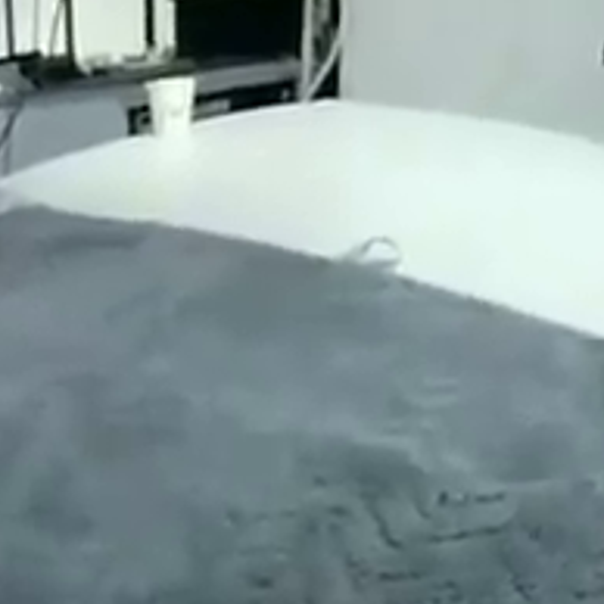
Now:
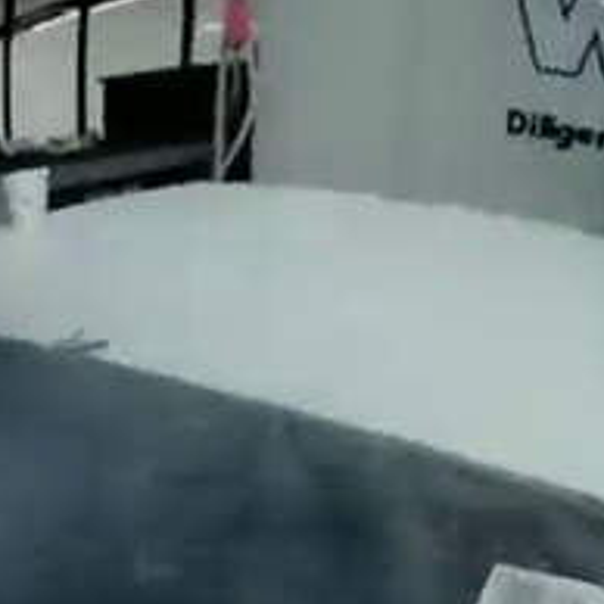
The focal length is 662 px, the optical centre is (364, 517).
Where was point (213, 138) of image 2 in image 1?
[301, 57]
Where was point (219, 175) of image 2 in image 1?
[307, 95]
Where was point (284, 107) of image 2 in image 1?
[374, 29]
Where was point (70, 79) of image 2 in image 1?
out of view
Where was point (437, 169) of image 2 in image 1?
[532, 97]
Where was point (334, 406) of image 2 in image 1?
out of view
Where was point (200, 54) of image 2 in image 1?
out of view
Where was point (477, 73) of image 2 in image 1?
[574, 5]
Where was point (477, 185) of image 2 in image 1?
[573, 114]
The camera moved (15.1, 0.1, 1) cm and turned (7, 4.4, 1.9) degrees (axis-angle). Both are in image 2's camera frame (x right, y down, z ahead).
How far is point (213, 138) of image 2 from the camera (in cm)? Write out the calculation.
Match in image 1: (301, 57)
Lens distortion: too large to triangulate
Depth by eye ~ 265.9 cm
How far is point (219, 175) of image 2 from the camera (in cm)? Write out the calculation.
Match in image 1: (307, 95)
Lens distortion: too large to triangulate
Depth by eye ~ 264.1 cm
